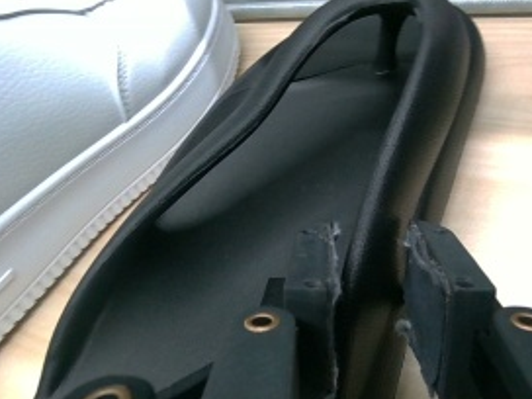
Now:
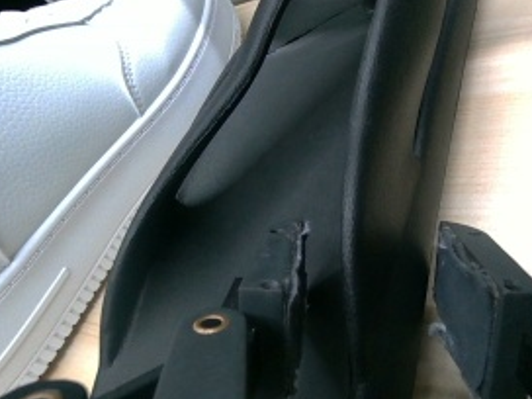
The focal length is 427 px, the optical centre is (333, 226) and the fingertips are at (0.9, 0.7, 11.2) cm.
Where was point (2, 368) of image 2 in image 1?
out of view
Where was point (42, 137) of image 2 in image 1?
[16, 127]
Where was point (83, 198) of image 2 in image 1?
[46, 198]
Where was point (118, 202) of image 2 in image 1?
[83, 208]
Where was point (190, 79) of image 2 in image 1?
[183, 92]
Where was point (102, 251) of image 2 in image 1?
[55, 256]
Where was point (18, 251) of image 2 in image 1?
out of view
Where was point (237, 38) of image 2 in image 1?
[235, 59]
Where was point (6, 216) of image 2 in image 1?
out of view
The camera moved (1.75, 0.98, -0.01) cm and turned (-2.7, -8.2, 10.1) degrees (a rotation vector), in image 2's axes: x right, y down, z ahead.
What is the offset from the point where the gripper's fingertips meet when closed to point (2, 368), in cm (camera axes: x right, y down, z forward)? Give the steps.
Match in image 1: out of view, so can't triangulate
Estimated depth ≈ 15.6 cm
Right of the camera ≈ -12.2 cm
Down from the camera ≈ 5.3 cm
From the fingertips = (right, down, depth) - fingertips = (-12.2, 5.3, 15.6) - (0.9, 0.7, 11.2) = (-13.1, 4.6, 4.4) cm
Would closing now pinch that exact spot? no
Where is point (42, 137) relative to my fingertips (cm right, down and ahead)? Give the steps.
Match in image 1: (16, 127)
Lens distortion: small
With the camera's turn undone = (16, 127) rotated by (2.7, 8.2, -10.1) degrees = (87, 163)
Shift in x = 87 - 42 = 45 px
Pixels from centre = 87 - 333 = -246 px
Depth = (focal length · move right - pixels from centre · move ahead) / shift = (427 · 1.75 - (-246) · (-0.01)) / 45 = (747.25 - 2.46) / 45 = 744.79 / 45 = 16.6 cm
Right of the camera ≈ -11.5 cm
Down from the camera ≈ -3.5 cm
From the fingertips = (right, down, depth) - fingertips = (-11.5, -3.5, 16.6) - (0.9, 0.7, 11.2) = (-12.4, -4.2, 5.4) cm
Would closing now pinch that exact spot? no
